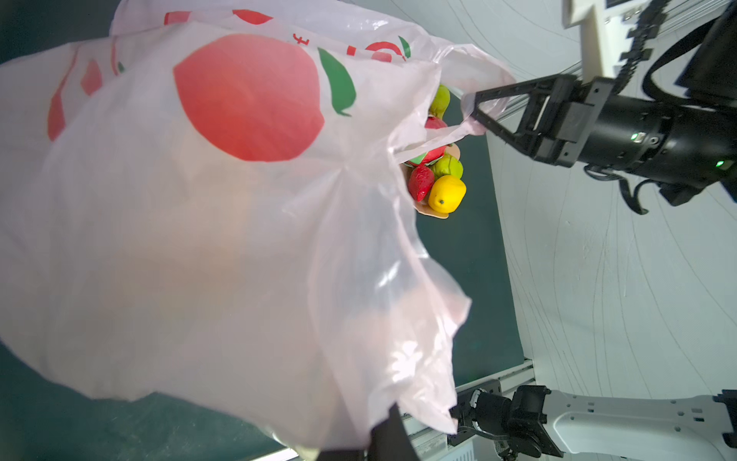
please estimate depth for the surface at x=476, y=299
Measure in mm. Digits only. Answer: 599
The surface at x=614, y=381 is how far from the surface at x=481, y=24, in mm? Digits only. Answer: 823
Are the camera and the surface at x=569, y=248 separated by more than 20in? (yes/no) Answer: Yes.
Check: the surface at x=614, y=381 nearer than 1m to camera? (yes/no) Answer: Yes.
